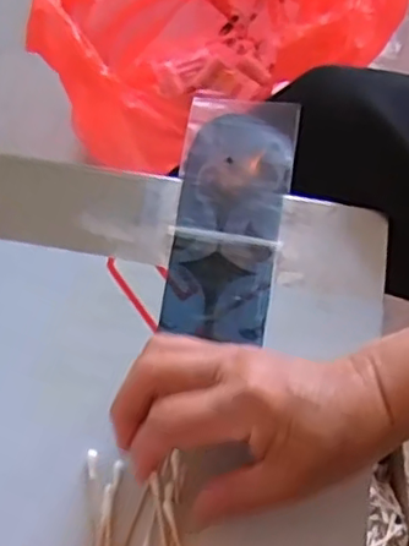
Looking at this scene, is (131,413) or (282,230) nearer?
(131,413)

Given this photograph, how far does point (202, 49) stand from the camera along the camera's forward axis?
98.4cm

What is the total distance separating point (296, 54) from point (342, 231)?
351 millimetres

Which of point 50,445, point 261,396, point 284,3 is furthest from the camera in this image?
point 284,3

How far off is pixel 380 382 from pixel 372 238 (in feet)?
0.373

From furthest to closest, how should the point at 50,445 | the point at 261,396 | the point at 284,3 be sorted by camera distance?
1. the point at 284,3
2. the point at 50,445
3. the point at 261,396

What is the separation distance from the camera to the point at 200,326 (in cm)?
41.2

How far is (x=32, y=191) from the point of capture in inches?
17.05

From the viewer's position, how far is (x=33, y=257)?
42.0 cm

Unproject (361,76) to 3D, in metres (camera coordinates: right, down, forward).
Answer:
(0.097, -0.122, 0.453)

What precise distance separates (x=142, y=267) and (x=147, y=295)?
0.057 feet

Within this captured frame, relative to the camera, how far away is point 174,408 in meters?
0.336

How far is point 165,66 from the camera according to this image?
95.3cm

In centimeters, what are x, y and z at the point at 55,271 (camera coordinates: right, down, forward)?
(-8.7, -0.1, 41.8)

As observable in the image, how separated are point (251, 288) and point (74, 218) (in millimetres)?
114

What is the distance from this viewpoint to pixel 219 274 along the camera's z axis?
423 mm

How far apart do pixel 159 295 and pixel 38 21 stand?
39.0cm

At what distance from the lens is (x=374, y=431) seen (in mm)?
348

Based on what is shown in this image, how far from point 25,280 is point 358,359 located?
191 mm

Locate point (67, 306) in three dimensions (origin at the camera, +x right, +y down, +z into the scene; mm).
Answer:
(-79, 19, 414)

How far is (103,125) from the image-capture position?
0.700m

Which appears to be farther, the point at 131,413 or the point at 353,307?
the point at 353,307

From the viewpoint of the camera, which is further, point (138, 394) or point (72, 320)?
point (72, 320)
